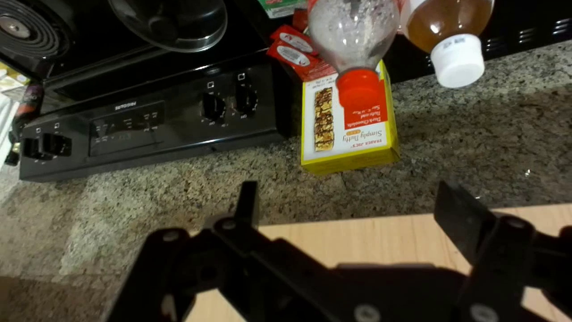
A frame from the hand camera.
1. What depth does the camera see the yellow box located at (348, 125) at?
~47.6 centimetres.
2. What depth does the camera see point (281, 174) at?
~64.8 centimetres.
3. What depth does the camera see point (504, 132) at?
~52.2 centimetres.
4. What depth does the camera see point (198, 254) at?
~11.0 centimetres.
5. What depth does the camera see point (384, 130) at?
~44.5 centimetres.
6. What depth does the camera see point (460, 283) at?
~9.1 centimetres.
